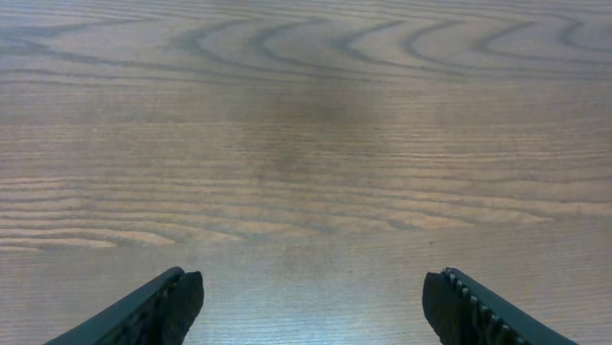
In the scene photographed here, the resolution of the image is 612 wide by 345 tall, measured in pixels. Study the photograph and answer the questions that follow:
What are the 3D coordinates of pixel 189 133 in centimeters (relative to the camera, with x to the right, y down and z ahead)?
(-13.9, -4.6, 39.3)

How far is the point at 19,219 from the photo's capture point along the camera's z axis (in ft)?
1.170

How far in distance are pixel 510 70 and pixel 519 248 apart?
0.243 metres

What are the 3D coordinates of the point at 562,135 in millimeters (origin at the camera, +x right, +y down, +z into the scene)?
(342, -49, 423)

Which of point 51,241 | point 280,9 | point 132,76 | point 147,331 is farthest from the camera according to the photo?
point 280,9

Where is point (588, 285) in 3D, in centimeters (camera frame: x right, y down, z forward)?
(33.4, 13.4, 37.5)

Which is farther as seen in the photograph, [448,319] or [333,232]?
[333,232]

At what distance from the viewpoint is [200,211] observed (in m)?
0.370

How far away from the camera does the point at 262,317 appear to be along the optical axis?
1.137 feet

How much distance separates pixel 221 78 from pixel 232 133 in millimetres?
76

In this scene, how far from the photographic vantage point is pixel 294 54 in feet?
1.406

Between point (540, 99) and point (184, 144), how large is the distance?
1.549 ft

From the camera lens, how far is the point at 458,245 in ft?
1.239

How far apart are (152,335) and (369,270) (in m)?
0.325

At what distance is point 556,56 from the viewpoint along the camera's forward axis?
1.492ft

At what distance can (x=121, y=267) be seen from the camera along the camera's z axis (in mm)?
351

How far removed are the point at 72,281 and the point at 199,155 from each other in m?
0.183

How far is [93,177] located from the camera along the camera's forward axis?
37.3 cm

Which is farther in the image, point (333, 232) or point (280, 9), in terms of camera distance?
point (280, 9)

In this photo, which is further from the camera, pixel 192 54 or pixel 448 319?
pixel 192 54

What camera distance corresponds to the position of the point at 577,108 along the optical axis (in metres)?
0.435

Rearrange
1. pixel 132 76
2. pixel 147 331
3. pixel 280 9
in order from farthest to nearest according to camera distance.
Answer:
pixel 280 9 → pixel 132 76 → pixel 147 331

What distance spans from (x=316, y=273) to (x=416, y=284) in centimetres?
11.4
